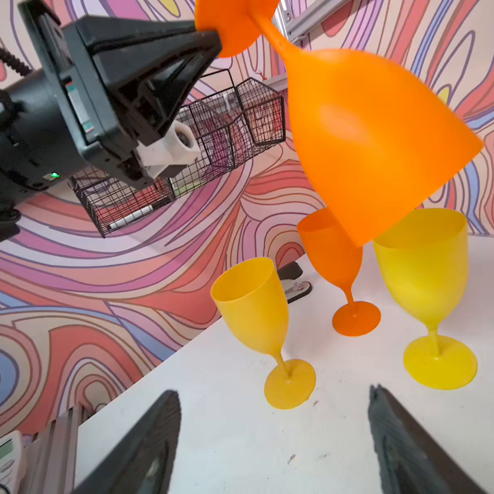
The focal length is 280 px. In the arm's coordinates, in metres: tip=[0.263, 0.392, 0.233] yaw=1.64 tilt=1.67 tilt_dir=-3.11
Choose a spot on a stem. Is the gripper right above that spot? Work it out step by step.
Stem: pixel (278, 42)
Spot straight below the gripper: below the picture
Gap right in the picture: about 0.055 m
Gap up in the picture: about 0.137 m
Picture right, in the arm's axes = (cos(yaw), sin(yaw)) = (cos(1.64), sin(1.64)) = (-0.069, 0.998)
Picture up, in the arm's axes = (-sin(yaw), cos(yaw)) = (-0.998, -0.069)
Move = gap right * picture right + gap up * picture up = 0.055 * (-0.069, 0.998) + 0.137 * (-0.998, -0.069) = (-0.141, 0.045) m
Target = tip + move = (0.263, 0.392) + (-0.141, 0.045) = (0.122, 0.437) m
Distance to move = sqrt((-0.141)^2 + 0.045^2) = 0.148 m
Lined up (within 0.02 m)? 0.148 >= 0.02, so no
